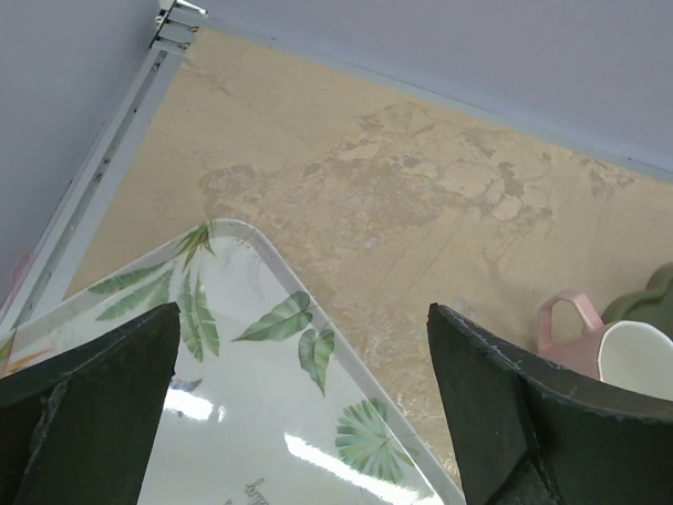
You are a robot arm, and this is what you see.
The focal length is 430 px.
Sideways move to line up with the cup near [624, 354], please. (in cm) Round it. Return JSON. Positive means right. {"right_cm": 25}
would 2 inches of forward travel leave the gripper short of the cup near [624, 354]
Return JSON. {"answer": true}
